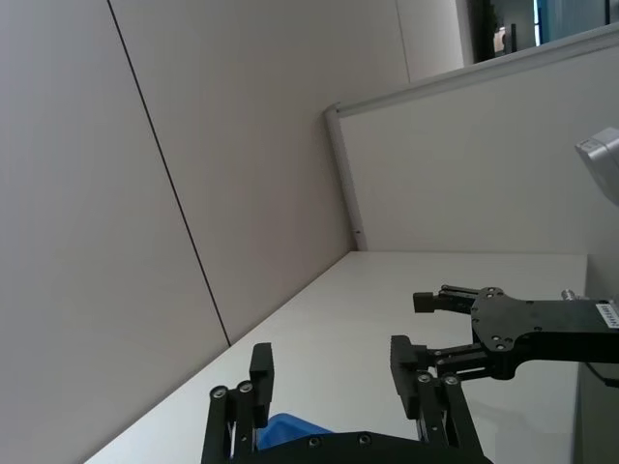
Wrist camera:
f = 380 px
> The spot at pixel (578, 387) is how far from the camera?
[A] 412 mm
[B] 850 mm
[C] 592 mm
A
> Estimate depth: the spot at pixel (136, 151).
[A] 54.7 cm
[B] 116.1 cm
A
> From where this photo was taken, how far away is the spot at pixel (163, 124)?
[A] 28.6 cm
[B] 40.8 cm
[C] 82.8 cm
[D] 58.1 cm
D
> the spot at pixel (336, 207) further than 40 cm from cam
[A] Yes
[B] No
A
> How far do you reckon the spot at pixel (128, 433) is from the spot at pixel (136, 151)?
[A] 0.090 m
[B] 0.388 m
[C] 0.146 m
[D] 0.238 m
B
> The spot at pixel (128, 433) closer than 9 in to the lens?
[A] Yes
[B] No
B
